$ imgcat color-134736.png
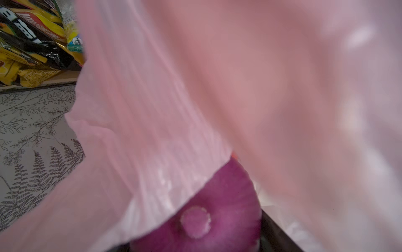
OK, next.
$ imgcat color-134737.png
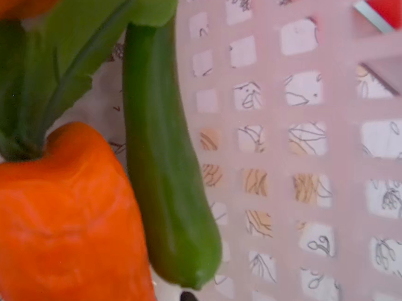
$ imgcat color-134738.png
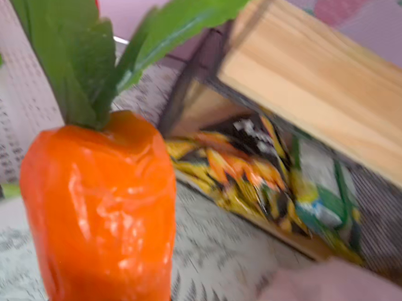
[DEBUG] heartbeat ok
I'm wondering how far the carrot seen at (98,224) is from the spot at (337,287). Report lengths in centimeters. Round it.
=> Close to 32 cm.
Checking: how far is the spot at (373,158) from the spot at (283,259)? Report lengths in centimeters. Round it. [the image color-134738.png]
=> Around 18 cm.
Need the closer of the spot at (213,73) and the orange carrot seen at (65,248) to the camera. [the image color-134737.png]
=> Pretty sure it's the orange carrot seen at (65,248).
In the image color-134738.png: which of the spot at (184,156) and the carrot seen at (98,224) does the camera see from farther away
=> the spot at (184,156)
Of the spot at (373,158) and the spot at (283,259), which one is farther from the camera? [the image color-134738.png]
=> The spot at (283,259), I'd say.
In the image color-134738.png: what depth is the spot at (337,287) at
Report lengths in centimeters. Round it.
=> It's roughly 34 cm from the lens.
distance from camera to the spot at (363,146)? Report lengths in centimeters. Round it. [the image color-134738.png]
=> It's about 32 cm away.
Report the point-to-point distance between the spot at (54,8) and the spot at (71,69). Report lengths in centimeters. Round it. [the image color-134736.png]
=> 11 cm
